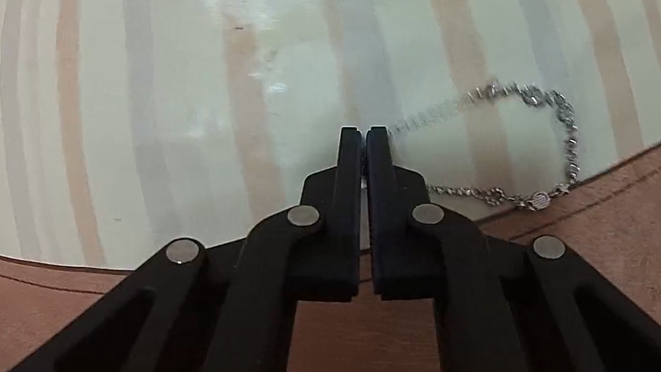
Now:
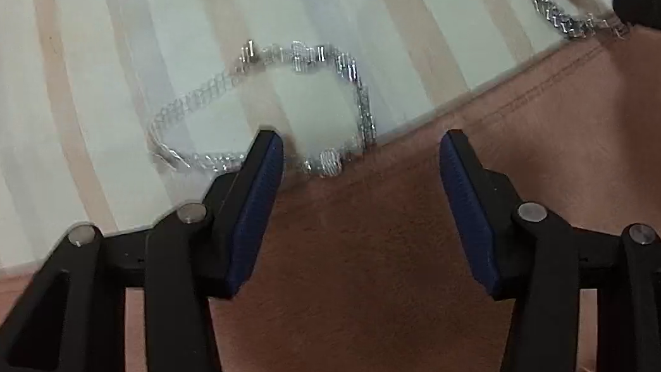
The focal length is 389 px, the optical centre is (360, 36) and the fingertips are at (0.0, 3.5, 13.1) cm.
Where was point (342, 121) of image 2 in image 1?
[553, 163]
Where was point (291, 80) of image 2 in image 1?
[516, 117]
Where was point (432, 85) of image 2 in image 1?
[620, 139]
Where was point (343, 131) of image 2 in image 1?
[553, 172]
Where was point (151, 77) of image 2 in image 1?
[371, 90]
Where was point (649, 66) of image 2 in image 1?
out of view
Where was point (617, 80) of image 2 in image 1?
out of view
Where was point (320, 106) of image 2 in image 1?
[537, 146]
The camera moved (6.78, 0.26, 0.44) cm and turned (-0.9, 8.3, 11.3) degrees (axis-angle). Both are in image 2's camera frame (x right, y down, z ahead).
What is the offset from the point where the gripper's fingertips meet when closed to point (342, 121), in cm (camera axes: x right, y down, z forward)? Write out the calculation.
Same point in image 1: (553, 163)
Lens distortion: too large to triangulate
Depth ≈ 13.6 cm
Right of the camera = (x − centre x) × depth ÷ focal length = (342 − 360) × 13.6 ÷ 389 = -0.6 cm
Down from the camera = (y − centre y) × depth ÷ focal length = (121 − 36) × 13.6 ÷ 389 = 3.0 cm
From the fingertips = (right, down, depth) − fingertips = (-0.6, 3.0, 13.6) − (0.0, 3.5, 13.1) = (-0.6, -0.5, 0.5) cm
Between the fingers? maybe
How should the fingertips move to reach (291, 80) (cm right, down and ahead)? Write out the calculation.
Same point in image 1: (516, 117)
Lens distortion: too large to triangulate
Depth ≈ 13.8 cm
Right of the camera = (x − centre x) × depth ÷ focal length = (291 − 360) × 13.8 ÷ 389 = -2.4 cm
Down from the camera = (y − centre y) × depth ÷ focal length = (80 − 36) × 13.8 ÷ 389 = 1.6 cm
From the fingertips = (right, down, depth) − fingertips = (-2.4, 1.6, 13.8) − (0.0, 3.5, 13.1) = (-2.4, -1.9, 0.7) cm
Between the fingers? maybe
